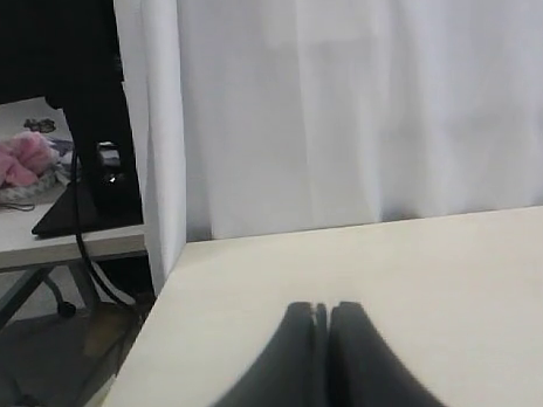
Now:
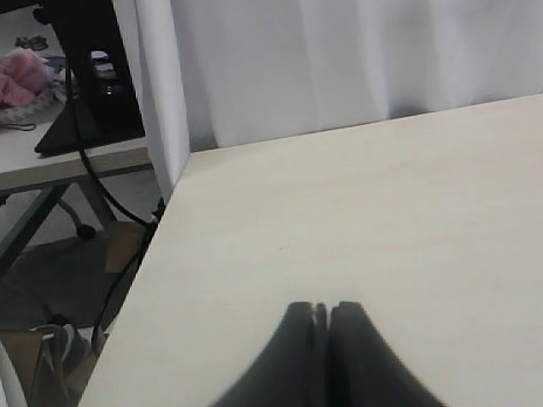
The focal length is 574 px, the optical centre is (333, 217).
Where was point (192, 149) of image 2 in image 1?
[188, 239]
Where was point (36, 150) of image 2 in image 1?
[33, 231]
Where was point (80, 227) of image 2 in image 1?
[61, 304]
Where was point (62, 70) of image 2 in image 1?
[67, 154]
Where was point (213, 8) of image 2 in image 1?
[222, 111]
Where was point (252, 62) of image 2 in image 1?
[254, 161]
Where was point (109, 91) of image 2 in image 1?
[112, 179]
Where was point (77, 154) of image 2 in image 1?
[73, 238]
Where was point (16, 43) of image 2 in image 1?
[25, 125]
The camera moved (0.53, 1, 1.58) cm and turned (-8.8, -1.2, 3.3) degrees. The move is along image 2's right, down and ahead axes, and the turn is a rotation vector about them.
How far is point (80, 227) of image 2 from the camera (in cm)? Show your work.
Same point in image 1: (61, 304)
Lens distortion: small
With the camera's turn undone = (61, 304) rotated by (8.8, 1.2, -3.3) degrees = (82, 230)
Disparity in y = 230 - 227 = 3 px, too small to triangulate
Depth ~ 193.9 cm
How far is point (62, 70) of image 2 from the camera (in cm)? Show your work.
Same point in image 1: (67, 154)
Lens distortion: small
With the camera's turn undone = (67, 154) rotated by (8.8, 1.2, -3.3) degrees = (69, 79)
Disparity in y = 79 - 70 = 9 px, too small to triangulate
Depth ~ 105.9 cm
